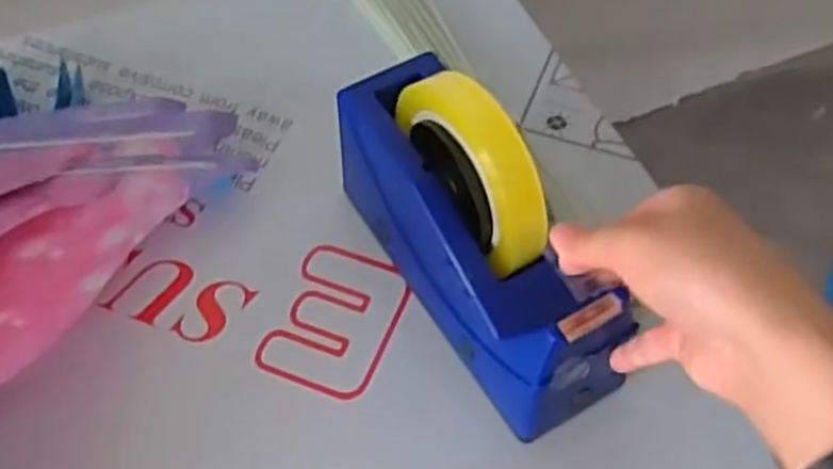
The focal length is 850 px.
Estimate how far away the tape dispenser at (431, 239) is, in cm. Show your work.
Edges: (367, 77), (597, 400)
Real size ≈ 21.0 cm
Size in the image = √((597 − 367)² + (400 − 77)²) = 397 px
Distance = focal length × real size ÷ size in the image = 850 × 21.0 ÷ 397 = 45.0 cm
